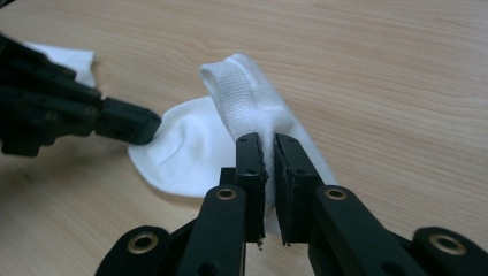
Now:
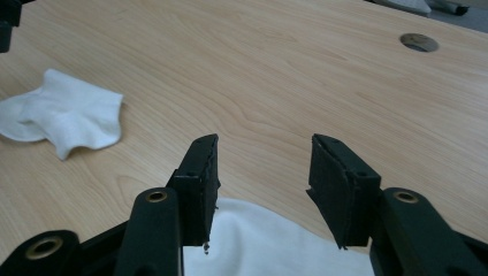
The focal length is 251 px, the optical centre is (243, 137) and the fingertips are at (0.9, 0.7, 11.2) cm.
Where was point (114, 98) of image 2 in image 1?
[86, 55]
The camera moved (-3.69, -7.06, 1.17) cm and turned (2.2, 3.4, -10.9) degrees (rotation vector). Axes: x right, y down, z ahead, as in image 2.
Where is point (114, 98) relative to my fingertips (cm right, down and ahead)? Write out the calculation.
Match in image 1: (86, 55)
Lens distortion: small
Without the rotation = (86, 55) rotated by (-2.2, -3.4, 10.9) degrees = (85, 32)
Shift in y = 32 - 98 = -66 px
Pixels from centre = 32 - 137 = -105 px
Depth = (focal length * move down - pixels from centre * move ahead) / shift = (251 * (-7.06) - (-105) * 1.17) / (-66) = (-1772.06 - (-122.85)) / (-66) = -1649.21 / (-66) = 25.0 cm
Right of the camera = (x - centre x) * depth / focal length = (114 - 243) * 25.0 / 251 = -12.8 cm
Down from the camera = (y - centre y) * depth / focal length = (98 - 137) * 25.0 / 251 = -3.9 cm
From the fingertips = (right, down, depth) - fingertips = (-12.8, -3.9, 25.0) - (0.9, 0.7, 11.2) = (-13.7, -4.6, 13.8) cm
Between the fingers? no
